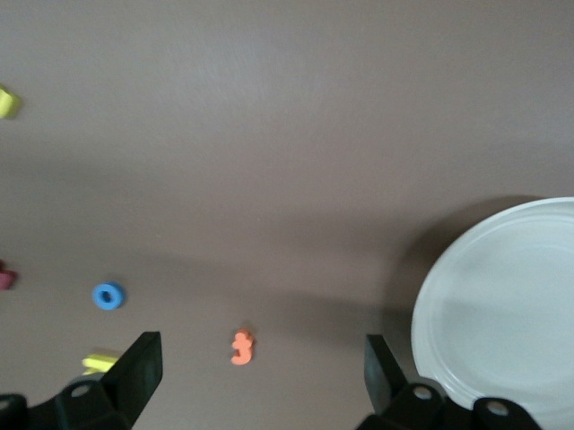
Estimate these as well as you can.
Give the horizontal offset in the image from the fingertips to the beige plate at <511, 305>. Report lengths in metres.
Answer:
Estimate: 0.186 m to the right.
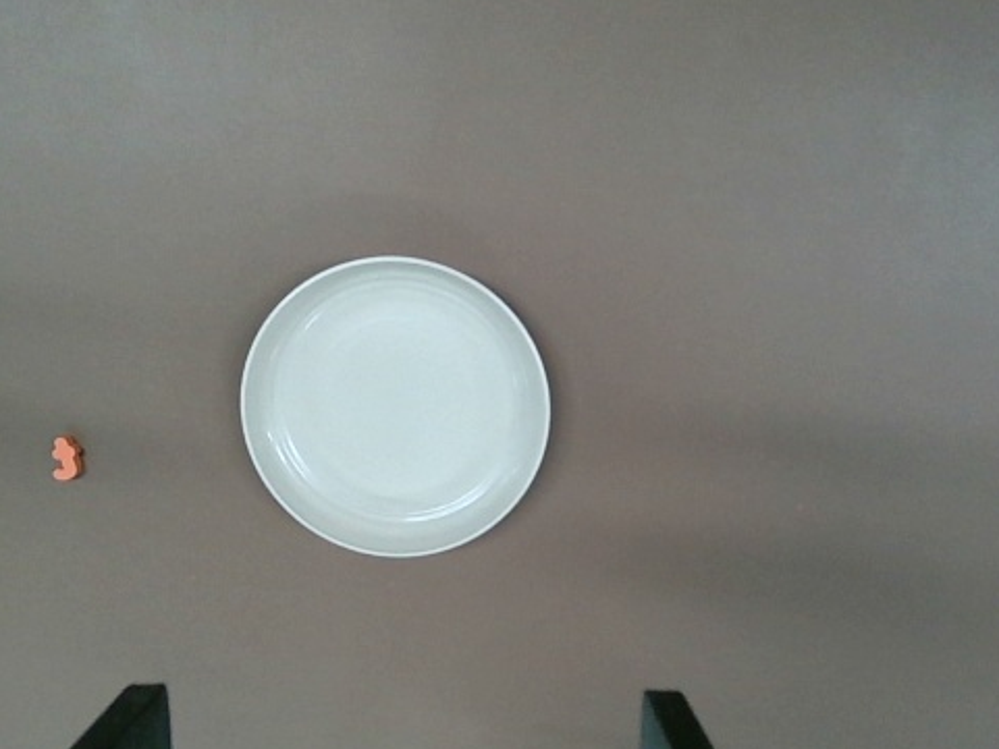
Give the horizontal offset in the image from the fingertips to the beige plate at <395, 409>. Report lengths in metres.
Answer:
Estimate: 0.033 m to the left.
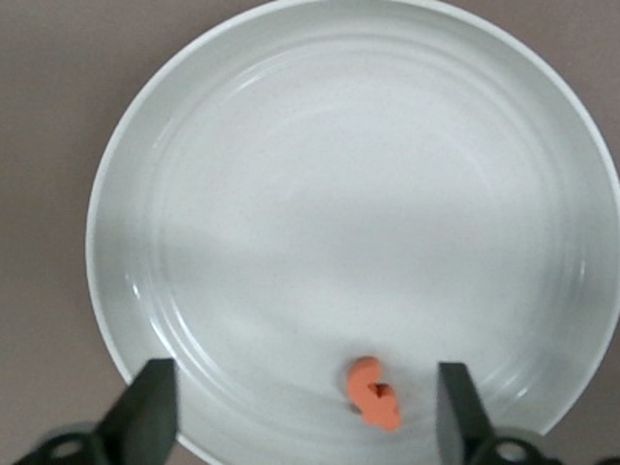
Give the horizontal offset in the image from the fingertips to the beige plate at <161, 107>. Report lengths in metres.
Answer:
Estimate: 0.057 m to the left.
